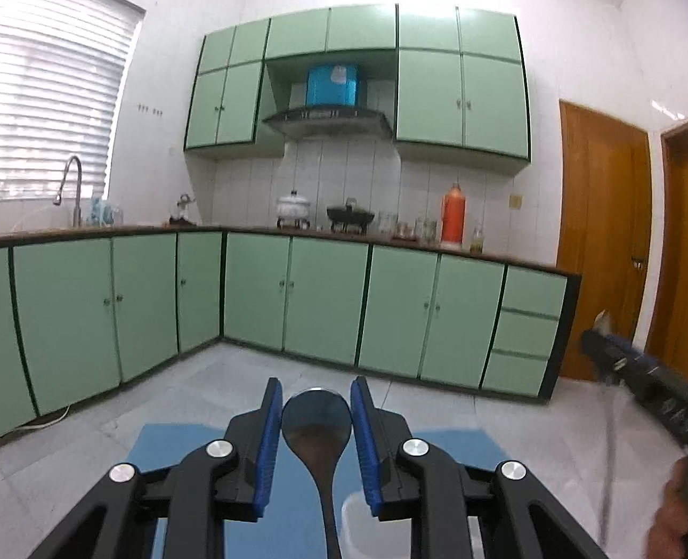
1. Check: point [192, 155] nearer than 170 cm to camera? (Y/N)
N
